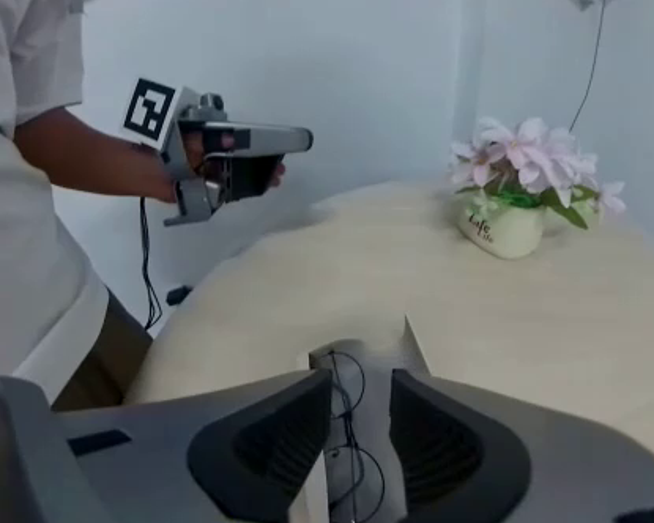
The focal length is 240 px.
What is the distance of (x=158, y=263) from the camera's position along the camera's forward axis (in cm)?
75.1

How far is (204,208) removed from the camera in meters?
0.23

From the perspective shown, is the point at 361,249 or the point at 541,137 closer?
the point at 541,137

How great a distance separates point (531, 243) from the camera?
24.9cm

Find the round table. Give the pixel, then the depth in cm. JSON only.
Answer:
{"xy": [572, 315], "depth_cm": 17.2}

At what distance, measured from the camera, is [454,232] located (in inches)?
12.64

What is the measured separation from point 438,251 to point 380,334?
0.500ft

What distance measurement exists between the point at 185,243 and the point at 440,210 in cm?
75.2

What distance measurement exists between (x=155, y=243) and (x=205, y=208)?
25.22 inches

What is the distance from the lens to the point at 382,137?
701 mm

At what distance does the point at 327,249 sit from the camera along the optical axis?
335 mm

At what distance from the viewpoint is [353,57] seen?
21.19 inches

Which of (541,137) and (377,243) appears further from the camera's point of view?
(377,243)

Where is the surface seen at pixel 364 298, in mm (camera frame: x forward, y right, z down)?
(248, 39, 39)

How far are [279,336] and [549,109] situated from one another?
1.25 metres

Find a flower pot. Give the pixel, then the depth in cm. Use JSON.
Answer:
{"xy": [508, 221], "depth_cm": 24.2}

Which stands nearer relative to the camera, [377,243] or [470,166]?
[470,166]

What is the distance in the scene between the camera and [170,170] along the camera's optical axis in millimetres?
207

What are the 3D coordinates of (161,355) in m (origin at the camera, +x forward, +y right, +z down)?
(0.227, -0.179, 0.099)
